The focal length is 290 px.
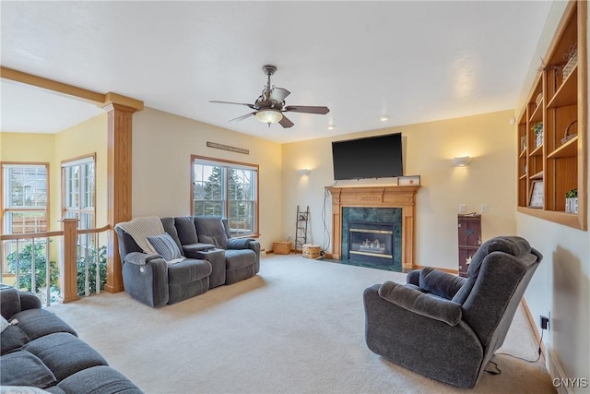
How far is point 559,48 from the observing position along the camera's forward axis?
2.04 m

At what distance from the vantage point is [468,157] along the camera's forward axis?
4574mm

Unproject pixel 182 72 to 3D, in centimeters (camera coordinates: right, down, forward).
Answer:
(-121, -135, 310)

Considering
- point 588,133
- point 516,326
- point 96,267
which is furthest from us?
point 96,267

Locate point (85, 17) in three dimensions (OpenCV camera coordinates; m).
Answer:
(-1.58, -1.35, 2.15)

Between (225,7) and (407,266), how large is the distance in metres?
4.78

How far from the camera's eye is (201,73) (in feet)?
10.2

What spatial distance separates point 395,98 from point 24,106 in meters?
5.35

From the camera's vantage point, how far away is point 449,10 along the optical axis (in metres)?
2.08

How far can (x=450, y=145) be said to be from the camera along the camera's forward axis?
15.8 ft

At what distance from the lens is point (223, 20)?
220cm

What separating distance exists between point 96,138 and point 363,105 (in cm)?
415

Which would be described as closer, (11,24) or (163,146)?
(11,24)

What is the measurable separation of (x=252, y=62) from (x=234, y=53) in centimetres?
23

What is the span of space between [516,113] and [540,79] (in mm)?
1885

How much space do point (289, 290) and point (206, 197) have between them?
2433mm

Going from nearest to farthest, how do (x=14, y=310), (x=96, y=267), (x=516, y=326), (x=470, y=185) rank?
(x=14, y=310) < (x=516, y=326) < (x=96, y=267) < (x=470, y=185)

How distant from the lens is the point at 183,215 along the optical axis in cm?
481

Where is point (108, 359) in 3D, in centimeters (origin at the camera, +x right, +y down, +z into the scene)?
(-145, 126, 222)

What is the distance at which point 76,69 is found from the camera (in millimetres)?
3029

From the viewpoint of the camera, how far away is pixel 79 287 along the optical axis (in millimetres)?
3828

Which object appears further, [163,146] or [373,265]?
[373,265]

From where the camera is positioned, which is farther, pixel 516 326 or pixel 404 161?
pixel 404 161
